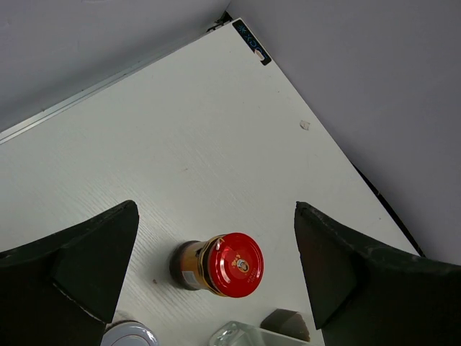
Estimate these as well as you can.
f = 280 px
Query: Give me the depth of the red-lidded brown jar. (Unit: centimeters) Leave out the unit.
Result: 28
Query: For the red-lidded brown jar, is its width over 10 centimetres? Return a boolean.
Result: False
